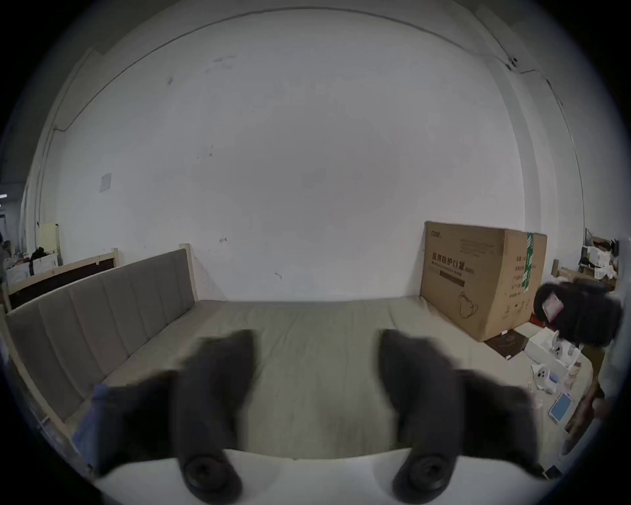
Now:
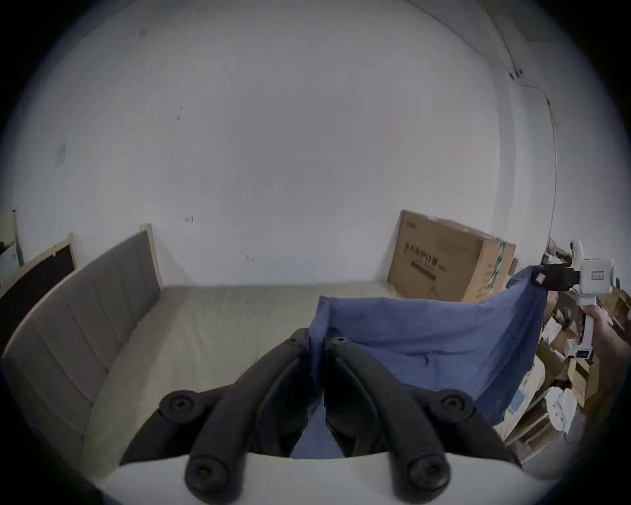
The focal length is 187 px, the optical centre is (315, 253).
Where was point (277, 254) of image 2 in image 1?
[304, 272]
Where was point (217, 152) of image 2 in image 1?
[245, 180]
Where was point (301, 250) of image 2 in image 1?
[327, 267]
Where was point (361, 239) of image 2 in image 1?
[386, 254]
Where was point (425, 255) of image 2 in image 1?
[451, 262]
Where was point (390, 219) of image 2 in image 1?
[415, 232]
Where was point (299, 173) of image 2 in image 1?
[319, 194]
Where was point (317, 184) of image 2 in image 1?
[337, 203]
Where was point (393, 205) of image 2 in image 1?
[416, 218]
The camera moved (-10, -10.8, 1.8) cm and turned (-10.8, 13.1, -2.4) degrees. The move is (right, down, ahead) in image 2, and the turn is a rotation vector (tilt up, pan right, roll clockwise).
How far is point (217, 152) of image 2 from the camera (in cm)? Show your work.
Match in image 1: (245, 180)
Lens distortion: too large to triangulate
Estimated depth ≈ 75.1 cm
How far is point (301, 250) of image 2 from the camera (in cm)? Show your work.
Match in image 1: (327, 267)
Lens distortion: small
Without the rotation = (327, 267) rotated by (10.8, -13.1, 2.4) degrees = (284, 231)
Shift in y = 231 - 250 = -19 px
Pixels from centre = 231 - 253 = -22 px
Depth = (focal length × move down - pixels from centre × move ahead) / shift = (187 × (-10.8) - (-22) × 1.8) / (-19) = (-2019.6 - (-39.6)) / (-19) = -1980 / (-19) = 104.2 cm
